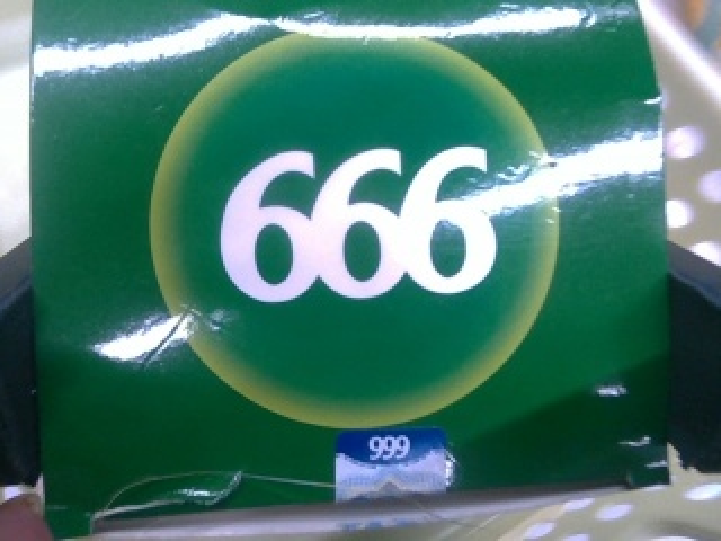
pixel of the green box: (x=350, y=260)
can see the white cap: No
